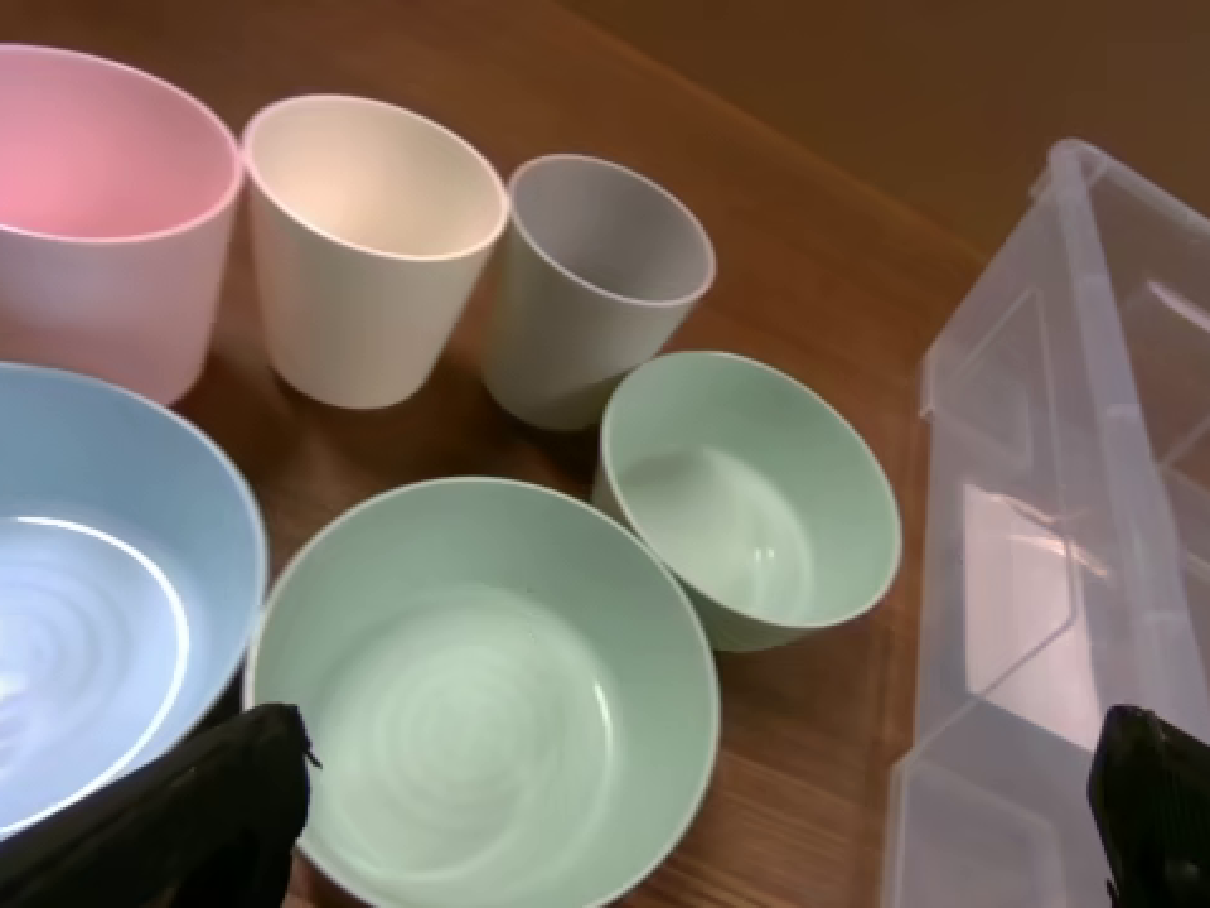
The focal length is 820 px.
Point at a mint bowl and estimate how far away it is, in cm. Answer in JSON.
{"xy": [482, 694], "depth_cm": 24.9}
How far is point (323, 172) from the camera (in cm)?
27.1
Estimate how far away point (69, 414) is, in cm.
21.0
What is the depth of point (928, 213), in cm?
61.5
